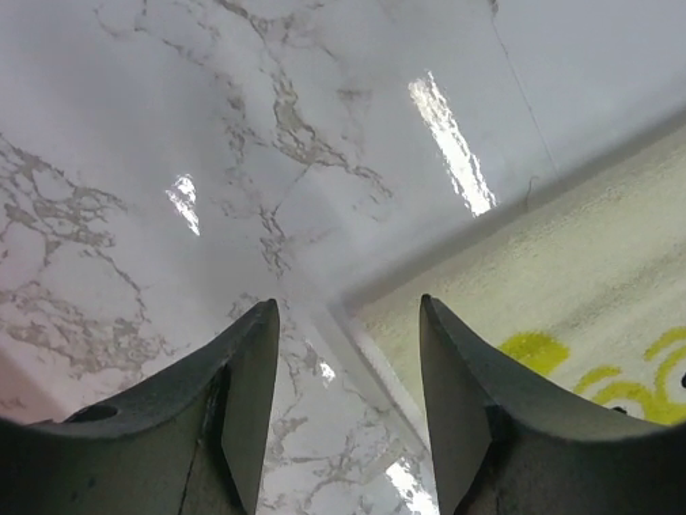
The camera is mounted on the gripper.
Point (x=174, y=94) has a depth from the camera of 16 cm.
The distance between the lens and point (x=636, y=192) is 19 cm.
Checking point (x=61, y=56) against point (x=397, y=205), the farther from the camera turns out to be point (x=397, y=205).
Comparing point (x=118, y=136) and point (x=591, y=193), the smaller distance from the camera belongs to point (x=118, y=136).
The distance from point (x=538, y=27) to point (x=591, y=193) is 6 cm.
